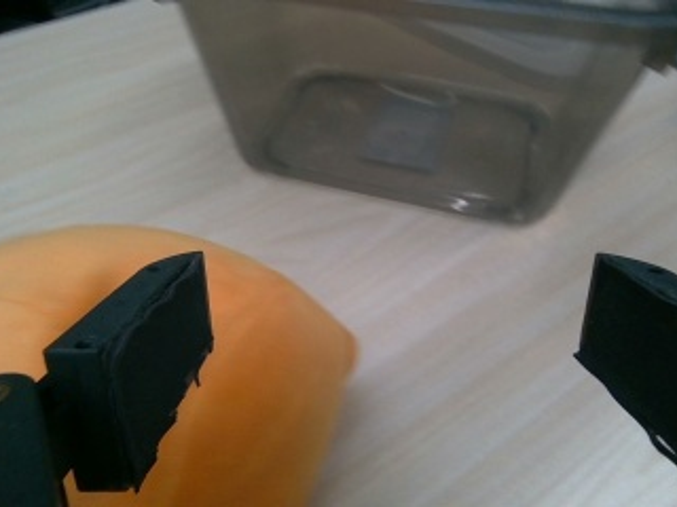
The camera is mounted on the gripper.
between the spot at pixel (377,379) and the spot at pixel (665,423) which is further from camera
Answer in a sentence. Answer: The spot at pixel (377,379) is further.
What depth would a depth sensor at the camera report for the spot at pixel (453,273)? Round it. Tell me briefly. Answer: Close to 24 cm.
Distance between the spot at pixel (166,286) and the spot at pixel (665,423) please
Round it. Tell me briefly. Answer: Around 8 cm.
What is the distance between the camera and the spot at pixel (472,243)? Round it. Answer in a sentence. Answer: That's 26 cm.
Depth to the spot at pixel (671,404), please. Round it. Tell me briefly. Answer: Maybe 7 cm.
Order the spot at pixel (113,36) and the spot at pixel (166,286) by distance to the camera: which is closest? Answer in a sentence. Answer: I'd say the spot at pixel (166,286).
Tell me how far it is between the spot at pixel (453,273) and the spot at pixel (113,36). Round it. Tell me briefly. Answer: Close to 37 cm.
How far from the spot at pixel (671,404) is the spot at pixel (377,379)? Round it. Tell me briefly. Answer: About 15 cm, straight-line.
